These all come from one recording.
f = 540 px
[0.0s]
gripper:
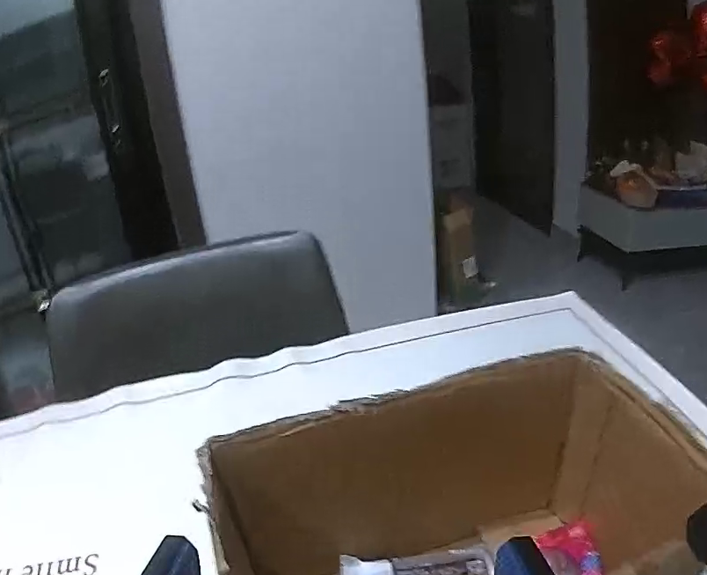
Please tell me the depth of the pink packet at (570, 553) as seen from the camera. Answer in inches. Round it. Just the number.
12
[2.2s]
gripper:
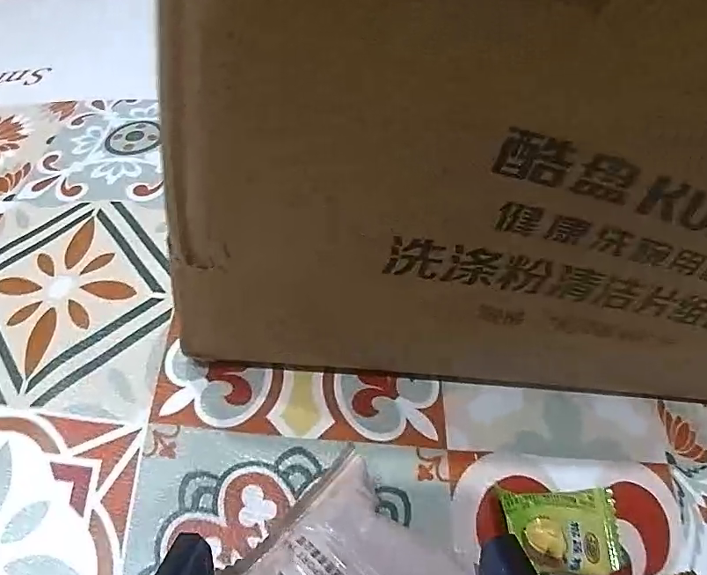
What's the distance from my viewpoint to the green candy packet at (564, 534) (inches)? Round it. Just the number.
5
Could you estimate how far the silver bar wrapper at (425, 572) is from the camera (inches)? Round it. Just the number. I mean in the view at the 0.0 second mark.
12
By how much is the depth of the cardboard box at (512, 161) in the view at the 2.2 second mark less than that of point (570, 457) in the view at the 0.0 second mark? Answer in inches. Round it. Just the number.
9
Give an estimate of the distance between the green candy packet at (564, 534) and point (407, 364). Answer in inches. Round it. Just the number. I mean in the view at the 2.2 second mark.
3
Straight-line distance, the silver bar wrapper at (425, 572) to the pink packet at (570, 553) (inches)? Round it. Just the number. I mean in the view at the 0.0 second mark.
4
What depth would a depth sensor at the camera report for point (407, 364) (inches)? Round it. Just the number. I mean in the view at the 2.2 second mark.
7
